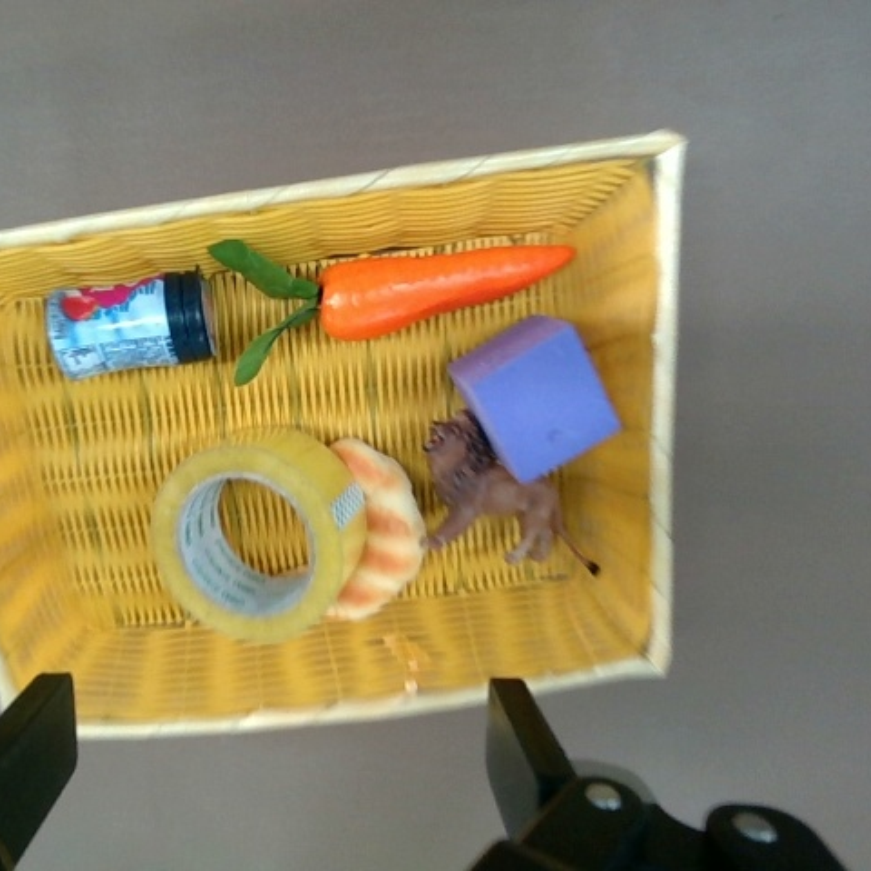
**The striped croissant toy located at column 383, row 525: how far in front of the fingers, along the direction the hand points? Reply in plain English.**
The gripper's remaining advance to be level with the striped croissant toy located at column 383, row 525 is 24cm.

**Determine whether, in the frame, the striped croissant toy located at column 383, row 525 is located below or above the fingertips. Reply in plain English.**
In the frame, the striped croissant toy located at column 383, row 525 is above the fingertips.

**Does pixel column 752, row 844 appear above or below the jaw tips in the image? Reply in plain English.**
Pixel column 752, row 844 appears below the jaw tips in the image.

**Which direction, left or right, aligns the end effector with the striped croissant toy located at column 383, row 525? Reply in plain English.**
Relative to my fingers, the striped croissant toy located at column 383, row 525 is on my right.

